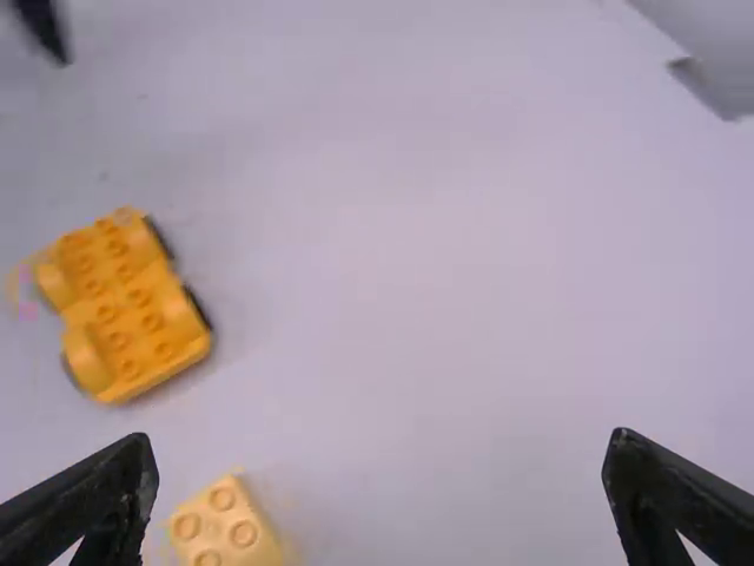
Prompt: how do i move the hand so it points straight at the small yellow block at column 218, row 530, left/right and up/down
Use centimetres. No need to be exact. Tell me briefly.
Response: Adjust 6 centimetres left and 9 centimetres down.

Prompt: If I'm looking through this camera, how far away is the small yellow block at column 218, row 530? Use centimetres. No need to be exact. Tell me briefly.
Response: Its depth is about 18 centimetres.

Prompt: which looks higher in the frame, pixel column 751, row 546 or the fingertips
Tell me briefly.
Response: In the frame, the fingertips appear higher than pixel column 751, row 546.

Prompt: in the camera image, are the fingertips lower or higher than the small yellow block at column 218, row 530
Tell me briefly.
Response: In the camera image, the fingertips appear higher than the small yellow block at column 218, row 530.

